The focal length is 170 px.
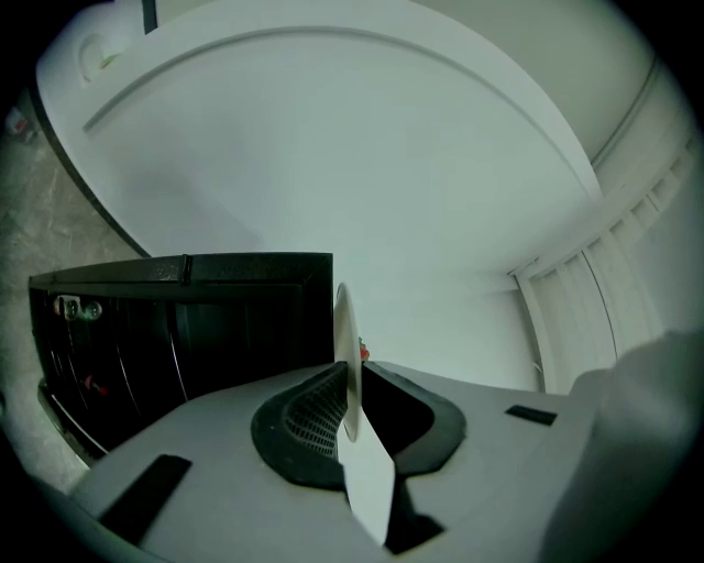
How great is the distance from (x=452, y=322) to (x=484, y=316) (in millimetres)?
338

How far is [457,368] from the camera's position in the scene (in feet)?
2.922

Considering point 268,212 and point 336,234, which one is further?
point 336,234

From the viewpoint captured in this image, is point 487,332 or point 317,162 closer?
point 317,162

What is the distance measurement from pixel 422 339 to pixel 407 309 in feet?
0.674

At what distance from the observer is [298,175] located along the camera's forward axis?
416mm

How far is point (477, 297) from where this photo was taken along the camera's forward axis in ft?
3.600

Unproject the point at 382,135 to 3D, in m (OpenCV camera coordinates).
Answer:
(0.071, -0.365, 0.337)

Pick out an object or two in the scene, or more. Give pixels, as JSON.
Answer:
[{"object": "plate", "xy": [345, 341]}]

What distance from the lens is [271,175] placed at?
1.307 ft

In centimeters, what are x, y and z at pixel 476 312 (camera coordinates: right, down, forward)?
(90.8, 23.9, 105.5)

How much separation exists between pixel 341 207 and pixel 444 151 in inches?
14.43

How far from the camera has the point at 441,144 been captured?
13.83 inches

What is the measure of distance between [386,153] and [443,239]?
519mm

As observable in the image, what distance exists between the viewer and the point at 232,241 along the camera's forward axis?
59.2 centimetres

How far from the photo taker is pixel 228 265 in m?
0.100

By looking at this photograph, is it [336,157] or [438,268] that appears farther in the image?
[438,268]

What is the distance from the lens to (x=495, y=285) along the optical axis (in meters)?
1.147
